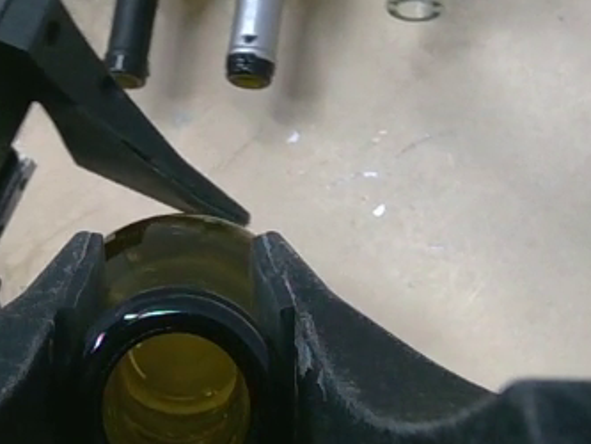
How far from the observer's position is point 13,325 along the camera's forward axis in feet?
0.305

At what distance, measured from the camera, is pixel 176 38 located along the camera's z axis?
51.9cm

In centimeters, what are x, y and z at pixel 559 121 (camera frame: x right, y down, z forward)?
(13.0, -5.1, 40.3)

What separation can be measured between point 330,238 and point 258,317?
32.4cm

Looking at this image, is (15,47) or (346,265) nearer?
(15,47)

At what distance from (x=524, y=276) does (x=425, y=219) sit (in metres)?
0.056

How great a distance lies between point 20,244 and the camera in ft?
1.731

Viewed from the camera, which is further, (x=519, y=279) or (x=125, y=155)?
(x=519, y=279)

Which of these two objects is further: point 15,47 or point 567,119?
point 567,119

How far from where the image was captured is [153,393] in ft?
0.364

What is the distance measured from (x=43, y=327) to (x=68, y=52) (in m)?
0.155

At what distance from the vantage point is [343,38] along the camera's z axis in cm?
46.6

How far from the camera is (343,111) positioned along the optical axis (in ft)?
1.486

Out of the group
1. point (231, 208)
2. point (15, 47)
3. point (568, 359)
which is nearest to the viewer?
point (15, 47)

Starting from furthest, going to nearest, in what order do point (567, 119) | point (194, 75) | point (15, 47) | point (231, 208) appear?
point (194, 75)
point (567, 119)
point (231, 208)
point (15, 47)

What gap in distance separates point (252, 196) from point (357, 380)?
15.16 inches

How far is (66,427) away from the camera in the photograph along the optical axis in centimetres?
7.8

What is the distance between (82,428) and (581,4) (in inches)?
15.40

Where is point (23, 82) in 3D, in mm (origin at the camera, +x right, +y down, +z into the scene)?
(-85, -44, 232)

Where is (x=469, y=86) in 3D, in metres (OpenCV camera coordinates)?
(0.092, -0.073, 0.426)

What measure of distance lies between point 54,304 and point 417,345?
32.0 cm

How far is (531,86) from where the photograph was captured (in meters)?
0.413

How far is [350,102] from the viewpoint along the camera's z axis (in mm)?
452
